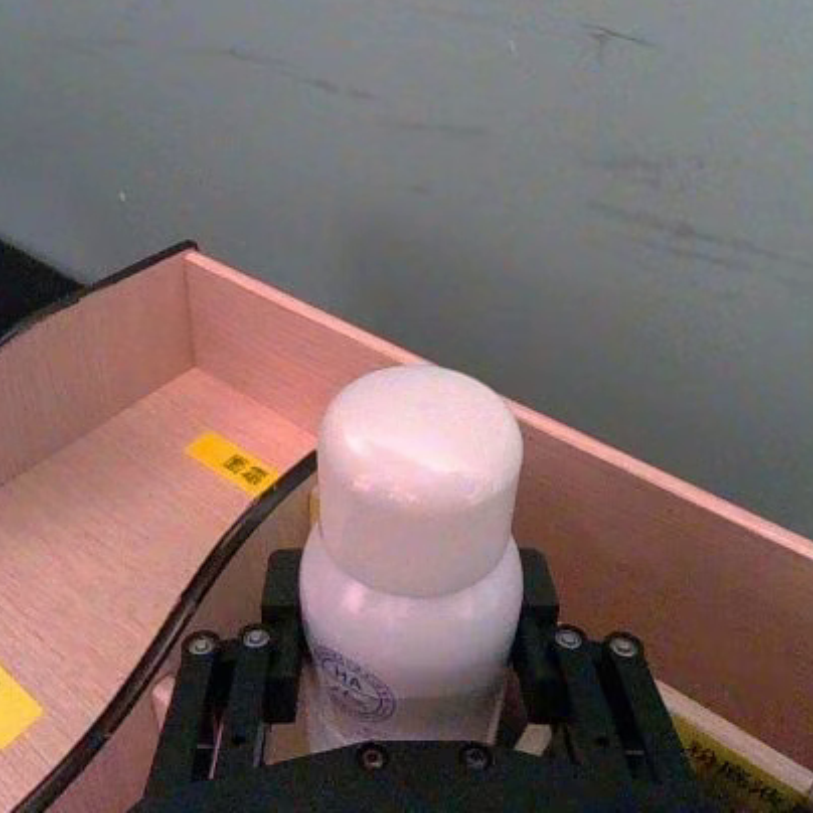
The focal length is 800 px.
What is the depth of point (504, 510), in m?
0.127
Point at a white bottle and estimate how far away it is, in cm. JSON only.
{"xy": [411, 570], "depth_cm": 12.6}
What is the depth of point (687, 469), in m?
0.321
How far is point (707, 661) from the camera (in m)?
0.227
